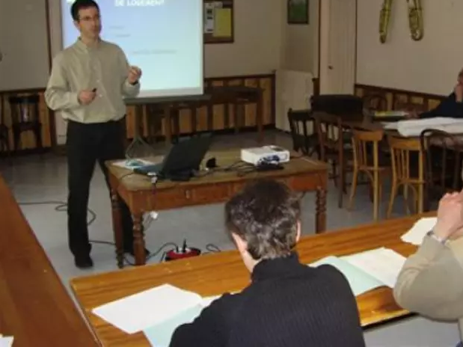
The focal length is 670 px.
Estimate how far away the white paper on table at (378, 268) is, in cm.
227.3
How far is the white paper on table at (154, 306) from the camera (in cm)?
193.4
